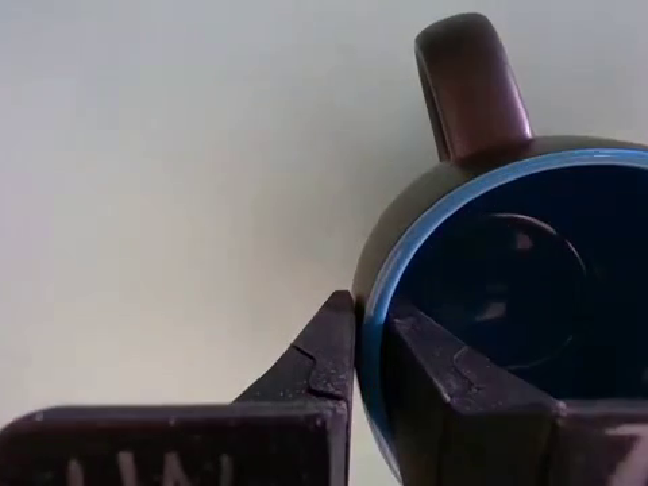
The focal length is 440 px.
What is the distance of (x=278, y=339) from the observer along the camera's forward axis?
0.229 metres

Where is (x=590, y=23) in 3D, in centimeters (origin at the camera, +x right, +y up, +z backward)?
(11.5, 9.5, -18.4)

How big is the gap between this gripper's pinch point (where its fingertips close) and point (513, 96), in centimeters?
6.0

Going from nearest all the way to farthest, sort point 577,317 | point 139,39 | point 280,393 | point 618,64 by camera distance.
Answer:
point 280,393, point 577,317, point 618,64, point 139,39

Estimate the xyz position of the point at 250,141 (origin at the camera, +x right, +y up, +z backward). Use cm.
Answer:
(-3.5, 4.9, -21.0)

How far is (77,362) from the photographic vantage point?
245 mm

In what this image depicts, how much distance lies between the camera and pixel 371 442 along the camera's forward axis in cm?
23.7

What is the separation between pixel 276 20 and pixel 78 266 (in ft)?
0.526

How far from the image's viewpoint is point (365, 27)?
194 mm

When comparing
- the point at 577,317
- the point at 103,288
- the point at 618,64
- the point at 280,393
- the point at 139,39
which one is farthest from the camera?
the point at 103,288

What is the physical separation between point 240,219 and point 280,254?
26mm

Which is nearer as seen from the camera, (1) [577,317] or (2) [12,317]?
(1) [577,317]

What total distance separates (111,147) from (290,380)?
7.71 inches

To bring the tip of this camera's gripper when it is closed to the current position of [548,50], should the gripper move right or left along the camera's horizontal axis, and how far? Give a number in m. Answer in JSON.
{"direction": "right", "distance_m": 0.085}

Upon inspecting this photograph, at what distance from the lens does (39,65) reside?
0.213 m

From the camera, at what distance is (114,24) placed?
0.206 meters

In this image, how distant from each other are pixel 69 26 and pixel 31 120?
5.0 centimetres

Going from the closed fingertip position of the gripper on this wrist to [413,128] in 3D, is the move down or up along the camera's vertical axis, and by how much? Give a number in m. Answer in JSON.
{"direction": "up", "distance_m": 0.072}

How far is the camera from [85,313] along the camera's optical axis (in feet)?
0.781

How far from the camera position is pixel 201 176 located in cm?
21.6

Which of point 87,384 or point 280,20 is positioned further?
point 87,384

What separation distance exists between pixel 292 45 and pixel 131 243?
0.127 m

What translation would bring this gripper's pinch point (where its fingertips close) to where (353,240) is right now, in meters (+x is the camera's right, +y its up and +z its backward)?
(0.001, 0.020, -0.106)

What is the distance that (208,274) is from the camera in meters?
0.226

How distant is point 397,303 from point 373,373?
17mm

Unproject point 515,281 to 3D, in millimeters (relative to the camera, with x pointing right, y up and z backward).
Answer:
(60, -12, -135)

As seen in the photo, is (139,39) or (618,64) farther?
(139,39)
